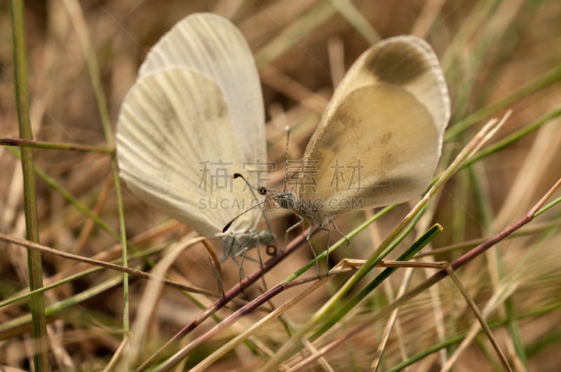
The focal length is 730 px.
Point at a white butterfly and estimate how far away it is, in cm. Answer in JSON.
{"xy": [197, 131], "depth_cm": 7.5}
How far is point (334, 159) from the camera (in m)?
0.07
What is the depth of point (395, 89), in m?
0.07
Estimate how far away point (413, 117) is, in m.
0.07
